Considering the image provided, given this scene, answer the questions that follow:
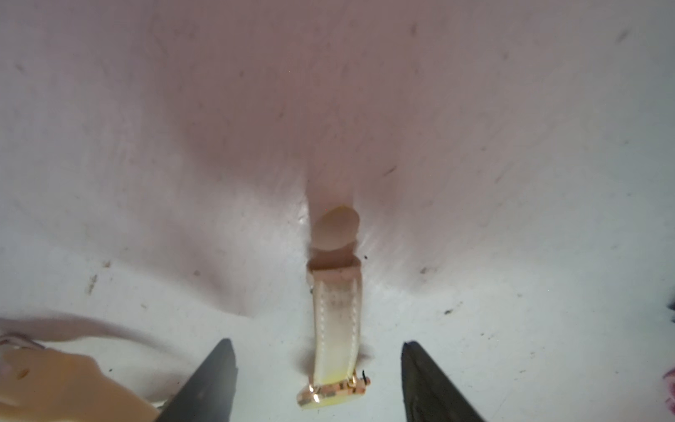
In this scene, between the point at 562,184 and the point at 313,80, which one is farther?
the point at 562,184

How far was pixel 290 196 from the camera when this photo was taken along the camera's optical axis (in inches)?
3.06

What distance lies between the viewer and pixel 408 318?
0.124 metres

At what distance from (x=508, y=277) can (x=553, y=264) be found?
17 millimetres

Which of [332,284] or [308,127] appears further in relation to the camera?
[332,284]

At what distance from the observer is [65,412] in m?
0.084

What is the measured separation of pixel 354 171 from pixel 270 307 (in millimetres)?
60

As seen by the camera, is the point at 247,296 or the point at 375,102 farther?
the point at 247,296

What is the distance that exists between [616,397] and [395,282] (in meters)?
0.244

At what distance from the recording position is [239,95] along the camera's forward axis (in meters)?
0.060

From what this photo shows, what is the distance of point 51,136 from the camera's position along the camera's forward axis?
0.186ft

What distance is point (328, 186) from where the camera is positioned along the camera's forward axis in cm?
7.8

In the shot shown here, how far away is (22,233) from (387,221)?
0.103m

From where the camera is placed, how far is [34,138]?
0.056 metres

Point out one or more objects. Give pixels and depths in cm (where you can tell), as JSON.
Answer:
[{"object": "cream strap", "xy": [335, 320]}, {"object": "gold case", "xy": [331, 393], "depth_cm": 12.7}]

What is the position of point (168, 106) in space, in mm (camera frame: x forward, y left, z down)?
(58, 37, -22)

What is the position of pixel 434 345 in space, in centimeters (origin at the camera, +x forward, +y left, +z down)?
(14.1, -4.6, 6.0)

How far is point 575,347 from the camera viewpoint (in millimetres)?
165
